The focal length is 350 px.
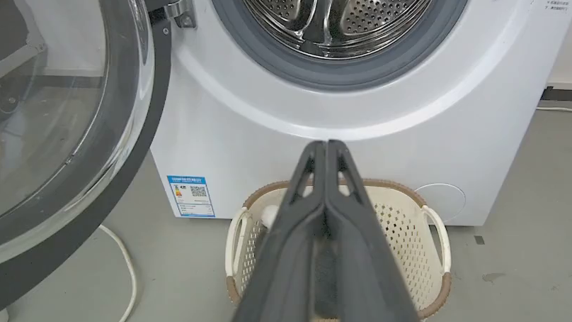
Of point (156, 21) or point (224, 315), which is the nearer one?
point (156, 21)

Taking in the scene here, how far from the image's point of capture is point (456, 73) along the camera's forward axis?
46.0cm

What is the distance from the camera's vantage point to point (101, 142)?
36.1 centimetres

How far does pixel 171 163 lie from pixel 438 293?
0.466m

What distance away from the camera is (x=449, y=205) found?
612 mm

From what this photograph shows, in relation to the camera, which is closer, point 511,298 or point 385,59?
point 385,59

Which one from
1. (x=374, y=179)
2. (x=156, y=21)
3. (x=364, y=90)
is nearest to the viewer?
(x=156, y=21)

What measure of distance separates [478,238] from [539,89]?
34.2 cm

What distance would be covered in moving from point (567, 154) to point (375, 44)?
715mm

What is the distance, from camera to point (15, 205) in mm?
351

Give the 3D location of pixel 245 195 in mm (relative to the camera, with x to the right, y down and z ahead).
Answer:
(-73, 63, 656)

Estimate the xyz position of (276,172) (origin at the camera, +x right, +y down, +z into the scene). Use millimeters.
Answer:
(-16, 20, 610)

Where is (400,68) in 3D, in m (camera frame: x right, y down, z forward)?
(0.163, -0.132, 0.470)

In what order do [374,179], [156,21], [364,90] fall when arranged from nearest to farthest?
[156,21] → [364,90] → [374,179]

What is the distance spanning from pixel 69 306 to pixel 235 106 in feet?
1.455

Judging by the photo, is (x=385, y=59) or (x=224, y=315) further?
(x=224, y=315)

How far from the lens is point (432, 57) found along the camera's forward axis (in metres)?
0.455

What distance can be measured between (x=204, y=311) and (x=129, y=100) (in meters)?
0.404

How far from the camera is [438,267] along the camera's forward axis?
0.466 m

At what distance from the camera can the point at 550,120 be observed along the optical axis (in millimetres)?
924

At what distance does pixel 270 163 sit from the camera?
596 mm

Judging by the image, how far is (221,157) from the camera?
603mm

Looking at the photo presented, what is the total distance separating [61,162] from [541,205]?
2.829ft
